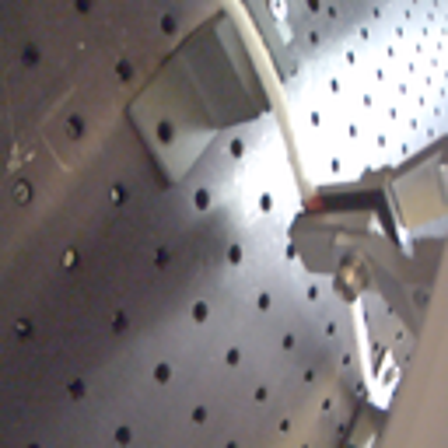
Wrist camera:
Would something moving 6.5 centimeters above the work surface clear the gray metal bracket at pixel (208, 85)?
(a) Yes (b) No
(a) Yes
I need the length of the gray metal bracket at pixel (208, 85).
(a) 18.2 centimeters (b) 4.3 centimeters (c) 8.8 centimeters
(b) 4.3 centimeters
